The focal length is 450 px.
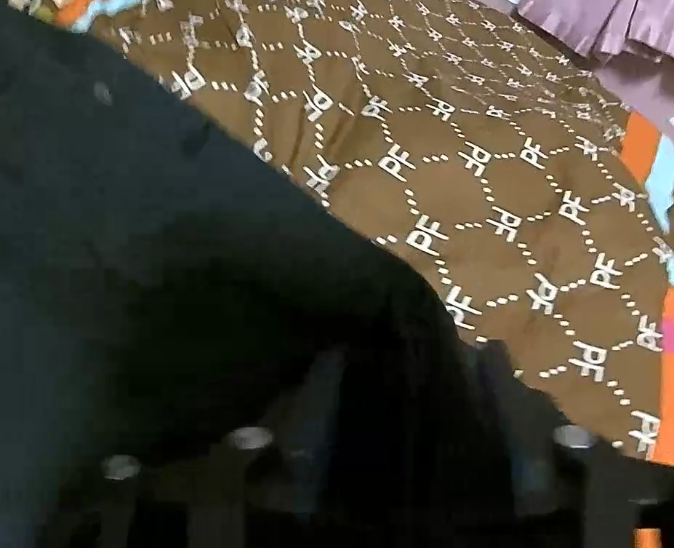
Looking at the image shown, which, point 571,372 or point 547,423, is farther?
point 571,372

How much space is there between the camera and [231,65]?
36.3cm

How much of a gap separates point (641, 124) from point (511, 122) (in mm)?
440

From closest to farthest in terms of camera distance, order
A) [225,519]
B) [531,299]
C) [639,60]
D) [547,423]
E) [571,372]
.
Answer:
[225,519] < [547,423] < [571,372] < [531,299] < [639,60]

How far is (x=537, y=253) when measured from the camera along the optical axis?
33.9 cm

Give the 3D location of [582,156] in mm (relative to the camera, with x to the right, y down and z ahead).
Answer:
(248, -119, 396)

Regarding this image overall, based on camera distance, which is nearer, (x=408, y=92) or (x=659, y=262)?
(x=659, y=262)

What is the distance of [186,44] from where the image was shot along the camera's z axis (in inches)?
14.27

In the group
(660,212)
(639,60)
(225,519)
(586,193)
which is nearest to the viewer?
(225,519)

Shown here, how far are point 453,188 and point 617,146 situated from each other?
1.442 feet

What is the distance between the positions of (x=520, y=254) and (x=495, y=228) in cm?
3.1

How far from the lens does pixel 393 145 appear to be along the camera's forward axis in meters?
0.380

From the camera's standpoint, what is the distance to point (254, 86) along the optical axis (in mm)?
357

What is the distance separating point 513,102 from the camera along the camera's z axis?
48.4cm

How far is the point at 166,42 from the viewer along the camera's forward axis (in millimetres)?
360

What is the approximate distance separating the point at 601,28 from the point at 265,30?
2.248 ft

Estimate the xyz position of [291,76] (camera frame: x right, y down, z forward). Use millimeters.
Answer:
(-47, -180, 383)

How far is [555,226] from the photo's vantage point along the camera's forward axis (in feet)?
1.160

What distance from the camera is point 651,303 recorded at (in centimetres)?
31.2

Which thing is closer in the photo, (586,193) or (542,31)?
(586,193)

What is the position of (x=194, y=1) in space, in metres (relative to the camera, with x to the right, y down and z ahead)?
(-0.194, -0.333, 0.468)

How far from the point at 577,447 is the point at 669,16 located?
3.050 feet

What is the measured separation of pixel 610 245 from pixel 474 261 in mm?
139
